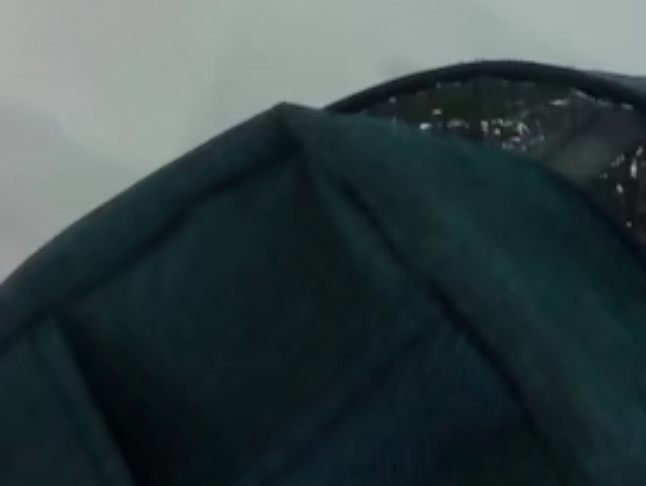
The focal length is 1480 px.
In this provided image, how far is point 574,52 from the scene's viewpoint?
599mm

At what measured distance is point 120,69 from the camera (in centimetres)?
45.1

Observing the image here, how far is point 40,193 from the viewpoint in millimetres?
405

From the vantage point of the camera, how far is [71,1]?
17.97 inches

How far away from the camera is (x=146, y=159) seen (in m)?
0.434

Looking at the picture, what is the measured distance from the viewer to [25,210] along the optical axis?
0.399 metres

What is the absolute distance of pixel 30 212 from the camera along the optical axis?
1.310 ft

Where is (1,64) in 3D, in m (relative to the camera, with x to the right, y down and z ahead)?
(-0.092, -0.051, 0.425)

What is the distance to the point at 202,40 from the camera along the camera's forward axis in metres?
0.480

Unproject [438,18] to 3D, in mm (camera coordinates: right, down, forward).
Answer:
(44, -85, 560)

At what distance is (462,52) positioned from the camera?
1.823ft
